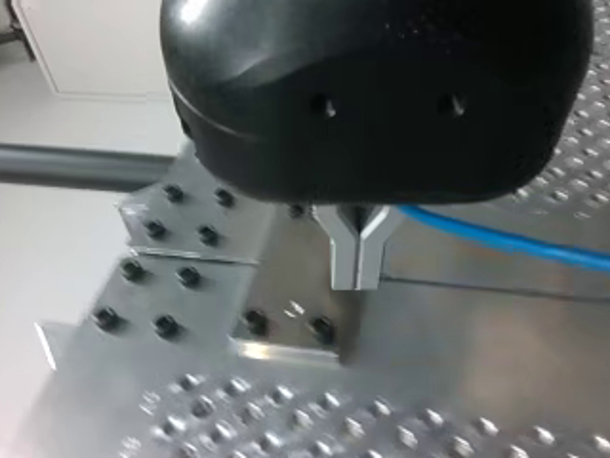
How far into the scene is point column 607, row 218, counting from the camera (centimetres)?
Seen from the camera, point column 607, row 218 lies at a depth of 29.2 centimetres.
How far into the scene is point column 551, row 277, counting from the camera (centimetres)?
Seen from the camera, point column 551, row 277 lies at a depth of 26.7 centimetres.
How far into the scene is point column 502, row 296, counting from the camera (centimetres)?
Seen from the camera, point column 502, row 296 lies at a depth of 26.2 centimetres.
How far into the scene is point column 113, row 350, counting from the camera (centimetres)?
Seen from the camera, point column 113, row 350 lies at a depth of 25.9 centimetres.
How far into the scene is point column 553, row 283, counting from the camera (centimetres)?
Seen from the camera, point column 553, row 283 lies at a depth of 26.5 centimetres.
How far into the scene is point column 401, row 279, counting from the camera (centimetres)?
Seen from the camera, point column 401, row 279 lies at a depth of 27.4 centimetres.
